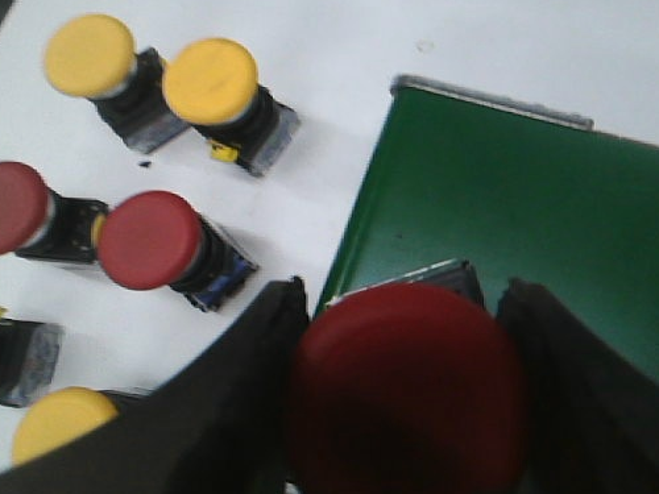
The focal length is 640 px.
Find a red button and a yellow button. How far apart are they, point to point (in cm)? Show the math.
Red button: at (152, 236), depth ≈ 24.1 cm
Yellow button: at (210, 84), depth ≈ 25.9 cm
Offset across the image ≈ 6.1 cm
Depth offset = 25.9 − 24.1 = 1.8 cm
Distance = √(offset across the image² + depth offset²) = √(6.1² + 1.8²) = 6.4 cm
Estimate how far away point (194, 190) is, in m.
0.32
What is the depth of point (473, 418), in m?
0.10
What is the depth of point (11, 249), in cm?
24.6
